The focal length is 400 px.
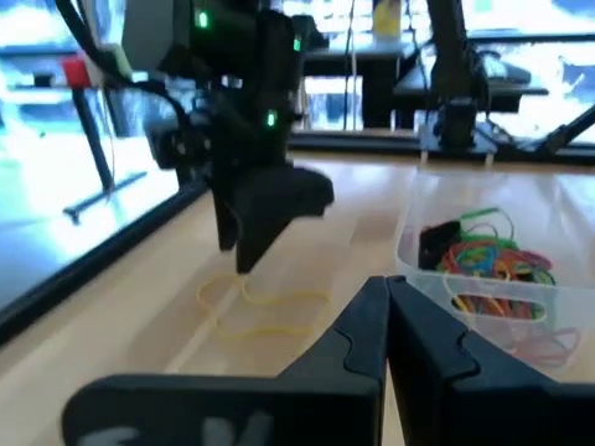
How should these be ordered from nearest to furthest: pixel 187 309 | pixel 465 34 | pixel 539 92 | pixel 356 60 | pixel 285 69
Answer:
pixel 285 69 < pixel 187 309 < pixel 465 34 < pixel 539 92 < pixel 356 60

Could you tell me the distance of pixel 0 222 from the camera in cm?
285.9

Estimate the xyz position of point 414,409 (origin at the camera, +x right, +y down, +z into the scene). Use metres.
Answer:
(0.023, 0.036, 0.075)

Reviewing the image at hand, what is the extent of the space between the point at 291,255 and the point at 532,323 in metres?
0.25

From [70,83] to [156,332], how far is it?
2.59 metres

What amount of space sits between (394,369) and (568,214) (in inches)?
19.40

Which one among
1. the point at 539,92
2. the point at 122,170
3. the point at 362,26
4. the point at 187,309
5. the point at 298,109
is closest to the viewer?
the point at 298,109

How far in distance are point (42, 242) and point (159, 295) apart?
2580 mm

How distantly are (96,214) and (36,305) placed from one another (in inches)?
107.50

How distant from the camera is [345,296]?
1.189 feet

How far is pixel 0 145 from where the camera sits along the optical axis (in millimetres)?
4303

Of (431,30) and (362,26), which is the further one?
(362,26)

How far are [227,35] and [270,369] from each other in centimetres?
23.1

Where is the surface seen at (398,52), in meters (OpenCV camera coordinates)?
(0.239, -0.402, 0.930)

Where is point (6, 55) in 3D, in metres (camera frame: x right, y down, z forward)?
(-2.581, -1.500, 3.847)

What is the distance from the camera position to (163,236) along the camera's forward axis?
495 mm

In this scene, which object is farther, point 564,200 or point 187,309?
point 564,200

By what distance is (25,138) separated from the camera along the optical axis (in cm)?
420.6

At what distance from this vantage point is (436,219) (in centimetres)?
47.9

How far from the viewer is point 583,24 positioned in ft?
7.80

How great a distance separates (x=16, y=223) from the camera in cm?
282.1

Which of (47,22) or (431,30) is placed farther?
(47,22)

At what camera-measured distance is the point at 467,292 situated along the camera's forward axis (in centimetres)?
23.1
